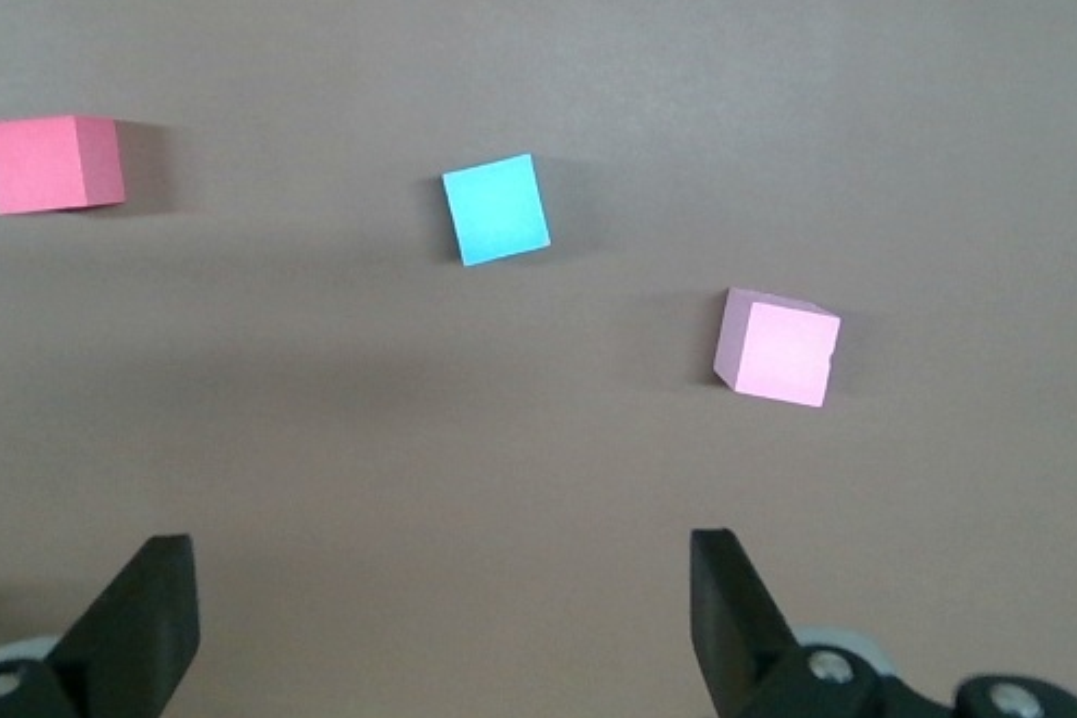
What's the minimum gripper opening that fits around the pink block seen at [777, 344]?
(A) 0.16 m
(B) 0.08 m

B

I'm wondering how far the light blue block seen at [497, 209] is from the red block seen at [53, 164].
(A) 0.60 m
(B) 0.28 m

B

Camera distance of the pink block seen at [777, 344]?
(A) 0.20 m
(B) 0.33 m
(C) 0.90 m
(D) 0.55 m

D

